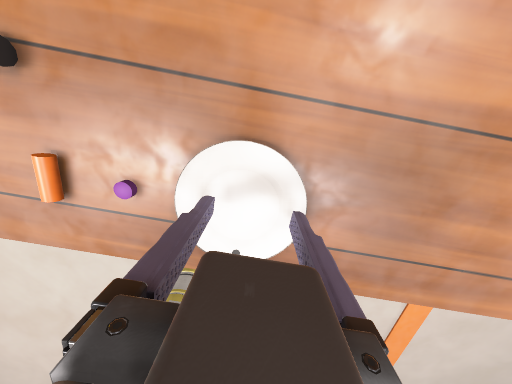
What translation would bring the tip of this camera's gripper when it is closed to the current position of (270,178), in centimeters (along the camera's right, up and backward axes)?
(1.6, 3.1, -0.5)

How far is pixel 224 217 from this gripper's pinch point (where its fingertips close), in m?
0.038

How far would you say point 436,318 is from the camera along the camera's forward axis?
1.291m

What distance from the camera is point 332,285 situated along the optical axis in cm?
8.7

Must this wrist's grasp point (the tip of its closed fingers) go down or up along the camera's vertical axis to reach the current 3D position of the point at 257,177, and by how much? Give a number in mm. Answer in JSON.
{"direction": "up", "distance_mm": 32}

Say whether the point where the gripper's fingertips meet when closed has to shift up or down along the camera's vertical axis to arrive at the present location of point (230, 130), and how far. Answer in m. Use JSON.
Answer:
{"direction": "up", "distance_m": 0.073}

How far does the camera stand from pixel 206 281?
0.039m

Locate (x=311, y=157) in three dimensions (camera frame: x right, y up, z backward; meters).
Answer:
(0.052, 0.032, -0.173)

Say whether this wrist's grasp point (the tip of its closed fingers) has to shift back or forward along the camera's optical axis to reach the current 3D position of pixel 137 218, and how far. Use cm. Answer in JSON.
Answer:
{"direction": "forward", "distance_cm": 3.1}

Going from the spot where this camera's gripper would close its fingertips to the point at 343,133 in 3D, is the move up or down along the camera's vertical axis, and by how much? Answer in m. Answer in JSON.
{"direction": "up", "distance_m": 0.070}

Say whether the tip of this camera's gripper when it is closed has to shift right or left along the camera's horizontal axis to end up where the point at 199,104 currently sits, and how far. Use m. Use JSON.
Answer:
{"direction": "left", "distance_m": 0.046}

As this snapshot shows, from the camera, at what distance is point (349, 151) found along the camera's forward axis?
0.558 ft

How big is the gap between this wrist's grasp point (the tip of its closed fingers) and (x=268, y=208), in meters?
0.024

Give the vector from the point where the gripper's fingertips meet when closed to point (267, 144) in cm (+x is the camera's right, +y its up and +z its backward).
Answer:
(1.3, 6.1, -0.2)

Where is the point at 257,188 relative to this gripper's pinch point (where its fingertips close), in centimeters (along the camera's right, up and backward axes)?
(0.4, 2.1, -1.1)

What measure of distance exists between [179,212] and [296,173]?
12.1 centimetres

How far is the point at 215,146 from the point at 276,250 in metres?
0.123

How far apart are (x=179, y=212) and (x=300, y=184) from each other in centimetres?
12.2

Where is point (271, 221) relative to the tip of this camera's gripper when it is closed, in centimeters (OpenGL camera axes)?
(1.9, -1.2, -2.3)

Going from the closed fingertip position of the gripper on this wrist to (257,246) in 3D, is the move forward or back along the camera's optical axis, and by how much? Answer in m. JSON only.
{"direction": "forward", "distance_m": 0.030}
